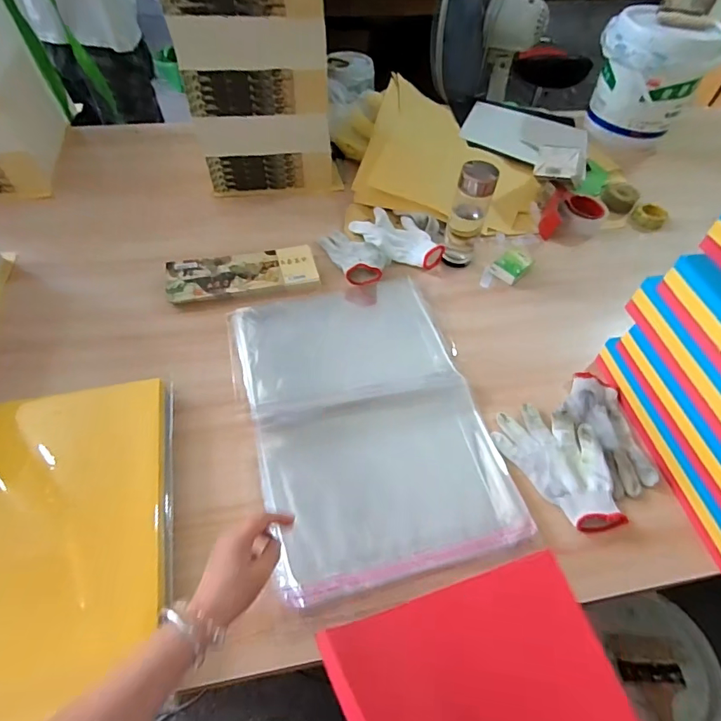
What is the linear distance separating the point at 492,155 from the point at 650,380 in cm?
64.6

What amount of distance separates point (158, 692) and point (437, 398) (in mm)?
476

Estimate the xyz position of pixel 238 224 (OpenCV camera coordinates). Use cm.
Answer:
(-25.9, -28.8, 96.5)

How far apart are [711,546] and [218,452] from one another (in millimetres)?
653

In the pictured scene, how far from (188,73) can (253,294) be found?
0.405 m

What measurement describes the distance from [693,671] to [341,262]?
3.116 ft

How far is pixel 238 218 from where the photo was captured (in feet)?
3.183

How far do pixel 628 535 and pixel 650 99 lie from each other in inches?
41.15

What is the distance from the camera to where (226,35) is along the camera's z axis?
2.515 ft

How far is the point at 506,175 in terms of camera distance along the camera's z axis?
1023 mm

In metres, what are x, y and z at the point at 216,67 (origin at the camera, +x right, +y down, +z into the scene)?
(-0.250, -0.510, 0.793)

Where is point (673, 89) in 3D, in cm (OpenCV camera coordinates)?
(73.8, -63.9, 107.7)

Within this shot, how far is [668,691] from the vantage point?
74.7 centimetres

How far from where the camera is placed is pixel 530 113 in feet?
4.201

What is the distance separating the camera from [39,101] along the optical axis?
0.979 m

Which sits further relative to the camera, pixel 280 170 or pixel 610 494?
pixel 280 170

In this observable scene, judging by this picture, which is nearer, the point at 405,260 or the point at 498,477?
the point at 498,477

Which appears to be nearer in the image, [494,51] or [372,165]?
[372,165]

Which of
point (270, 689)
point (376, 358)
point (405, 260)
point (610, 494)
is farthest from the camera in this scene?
point (270, 689)

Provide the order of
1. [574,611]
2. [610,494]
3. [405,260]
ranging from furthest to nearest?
[405,260] → [610,494] → [574,611]

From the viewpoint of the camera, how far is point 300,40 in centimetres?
79.2

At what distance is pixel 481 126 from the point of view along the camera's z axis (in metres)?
1.155

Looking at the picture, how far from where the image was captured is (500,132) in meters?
1.148
